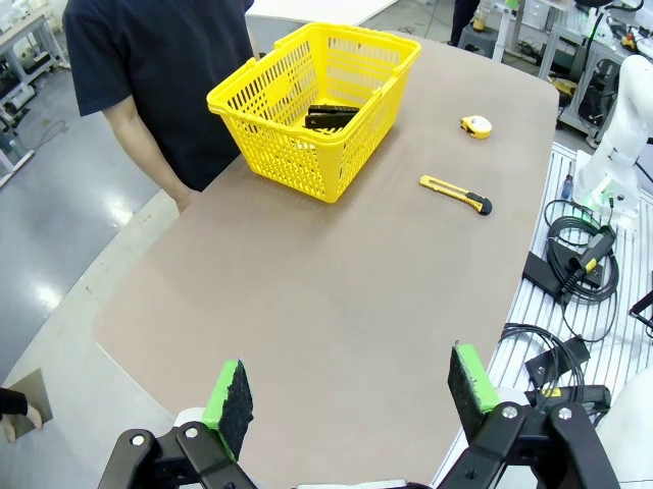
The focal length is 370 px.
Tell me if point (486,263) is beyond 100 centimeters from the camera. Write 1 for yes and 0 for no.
0
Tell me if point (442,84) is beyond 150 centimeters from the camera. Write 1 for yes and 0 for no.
0
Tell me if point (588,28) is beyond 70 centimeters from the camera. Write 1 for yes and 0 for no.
1
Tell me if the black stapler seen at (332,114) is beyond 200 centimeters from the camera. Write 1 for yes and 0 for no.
0
